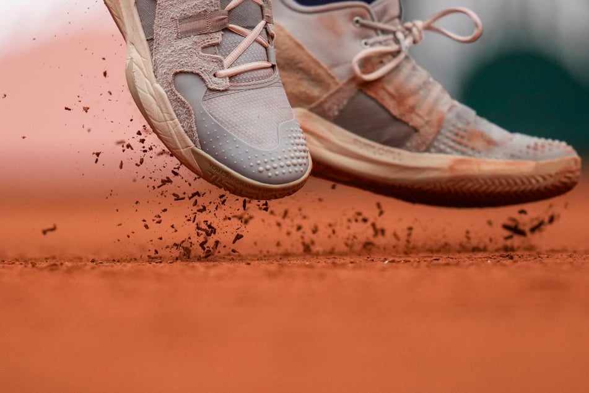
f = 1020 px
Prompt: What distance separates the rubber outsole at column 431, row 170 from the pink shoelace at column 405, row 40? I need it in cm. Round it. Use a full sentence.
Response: Going straight from the rubber outsole at column 431, row 170 to the pink shoelace at column 405, row 40 covers 13 centimetres.

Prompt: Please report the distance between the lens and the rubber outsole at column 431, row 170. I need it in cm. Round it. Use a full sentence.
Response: The rubber outsole at column 431, row 170 sits 96 centimetres from the camera.

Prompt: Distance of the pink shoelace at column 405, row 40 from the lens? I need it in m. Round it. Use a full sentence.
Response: The pink shoelace at column 405, row 40 lies at roughly 0.97 metres from the camera.

